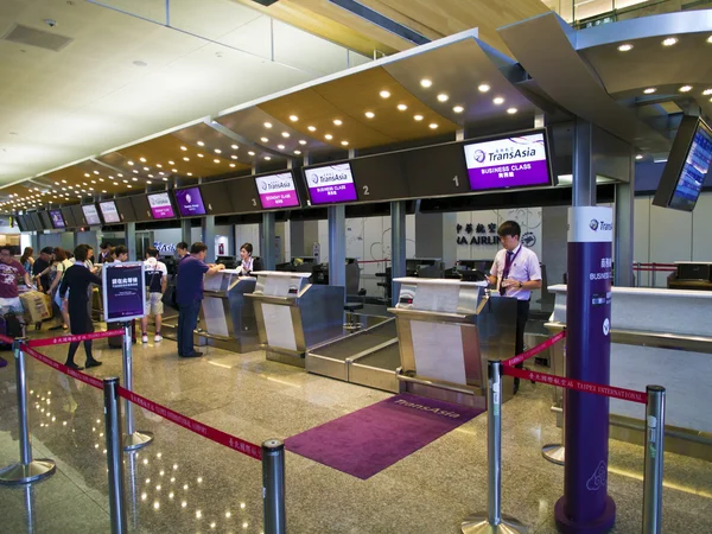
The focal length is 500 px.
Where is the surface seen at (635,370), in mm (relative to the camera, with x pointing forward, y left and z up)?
(3855, -2163, -804)

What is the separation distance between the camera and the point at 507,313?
5059 millimetres

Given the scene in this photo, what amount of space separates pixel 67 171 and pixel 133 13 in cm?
804

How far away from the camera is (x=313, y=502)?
312 cm

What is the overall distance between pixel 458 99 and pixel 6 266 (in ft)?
21.5

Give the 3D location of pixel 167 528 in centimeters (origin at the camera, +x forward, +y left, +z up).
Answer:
(285, 108, -150)

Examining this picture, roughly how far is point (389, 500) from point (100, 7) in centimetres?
569

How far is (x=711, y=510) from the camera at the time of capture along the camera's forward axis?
9.55ft

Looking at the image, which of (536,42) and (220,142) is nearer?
(536,42)

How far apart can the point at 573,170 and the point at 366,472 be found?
165 inches

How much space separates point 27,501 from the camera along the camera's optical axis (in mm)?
3205

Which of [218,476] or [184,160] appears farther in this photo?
[184,160]

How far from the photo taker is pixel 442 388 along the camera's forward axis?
512cm

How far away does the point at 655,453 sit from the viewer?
2184mm

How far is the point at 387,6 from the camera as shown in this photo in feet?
17.4

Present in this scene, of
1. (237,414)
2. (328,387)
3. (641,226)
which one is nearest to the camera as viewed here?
(237,414)

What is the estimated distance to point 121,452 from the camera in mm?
2650

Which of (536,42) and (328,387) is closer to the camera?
(536,42)

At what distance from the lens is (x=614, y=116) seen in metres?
5.48

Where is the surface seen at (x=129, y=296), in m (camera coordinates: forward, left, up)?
(6.13, 2.78, -0.36)

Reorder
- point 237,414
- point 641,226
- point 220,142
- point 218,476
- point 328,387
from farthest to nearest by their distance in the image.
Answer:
point 641,226
point 220,142
point 328,387
point 237,414
point 218,476

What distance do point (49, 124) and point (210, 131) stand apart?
18.0 feet

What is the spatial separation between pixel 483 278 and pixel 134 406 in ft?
16.6
